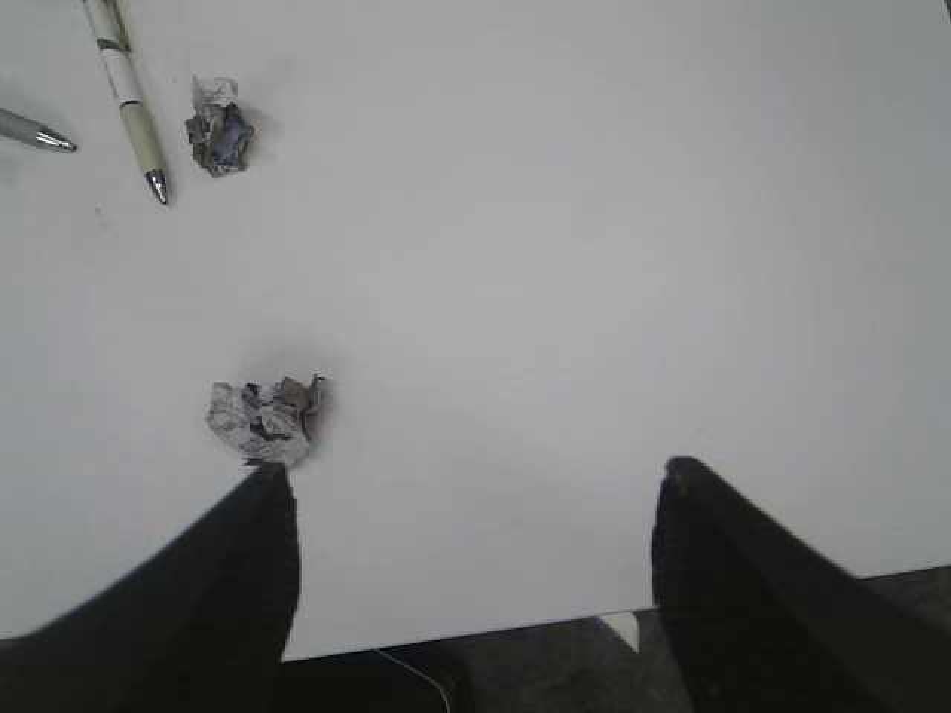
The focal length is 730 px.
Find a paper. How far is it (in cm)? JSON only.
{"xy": [269, 424], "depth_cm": 31.4}
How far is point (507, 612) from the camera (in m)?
0.32
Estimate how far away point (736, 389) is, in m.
0.34
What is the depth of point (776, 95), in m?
0.37
